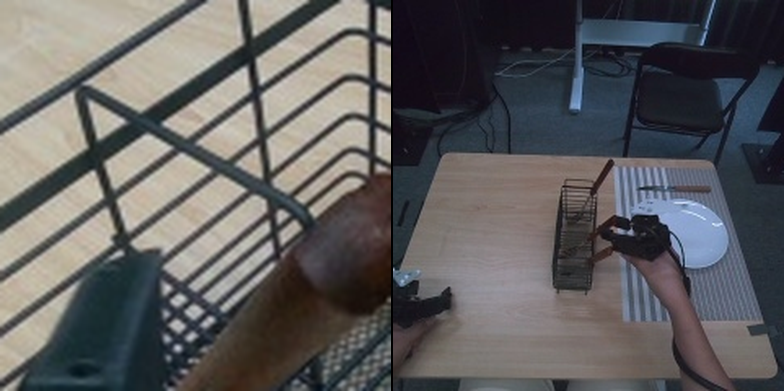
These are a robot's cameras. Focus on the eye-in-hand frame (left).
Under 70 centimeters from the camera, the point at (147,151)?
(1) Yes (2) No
(1)
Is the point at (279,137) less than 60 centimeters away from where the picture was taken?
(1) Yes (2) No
(1)
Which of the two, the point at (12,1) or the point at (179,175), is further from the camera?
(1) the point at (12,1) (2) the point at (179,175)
(1)
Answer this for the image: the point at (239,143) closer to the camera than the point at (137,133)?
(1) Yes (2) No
(2)
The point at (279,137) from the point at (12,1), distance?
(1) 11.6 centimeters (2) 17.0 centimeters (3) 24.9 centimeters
(3)
